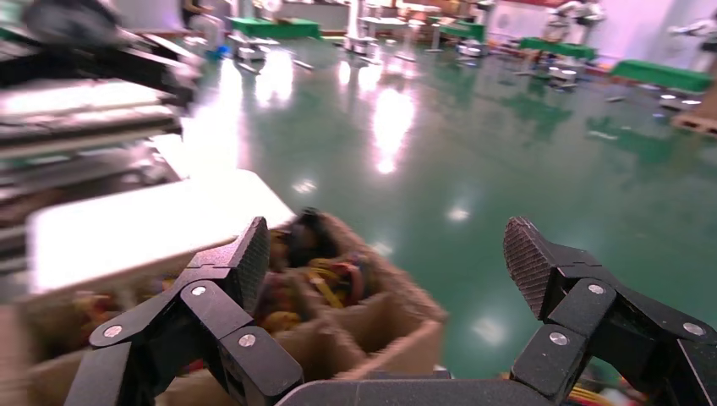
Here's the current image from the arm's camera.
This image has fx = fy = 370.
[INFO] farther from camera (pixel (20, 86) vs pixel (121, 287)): pixel (121, 287)
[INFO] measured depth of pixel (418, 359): 417mm
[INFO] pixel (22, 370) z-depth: 338mm
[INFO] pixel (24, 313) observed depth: 387mm
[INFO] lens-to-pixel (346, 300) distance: 471mm
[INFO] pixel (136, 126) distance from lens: 1268mm
